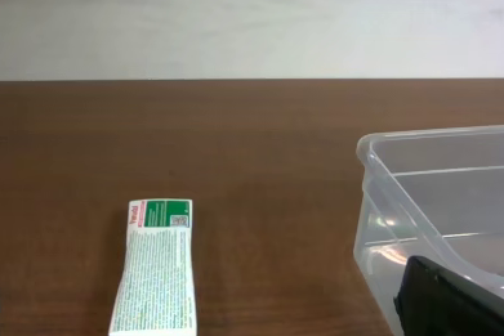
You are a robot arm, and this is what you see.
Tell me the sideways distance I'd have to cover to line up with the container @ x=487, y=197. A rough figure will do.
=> 22 cm to the right.
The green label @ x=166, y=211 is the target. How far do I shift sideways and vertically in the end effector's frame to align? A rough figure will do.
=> The gripper should go 3 cm to the left and 12 cm down.
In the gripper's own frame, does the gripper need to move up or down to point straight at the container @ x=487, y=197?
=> For pointing at the container @ x=487, y=197, the required vertical shift in gripper coordinates is down.
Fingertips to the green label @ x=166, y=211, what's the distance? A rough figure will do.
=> It's 23 cm.
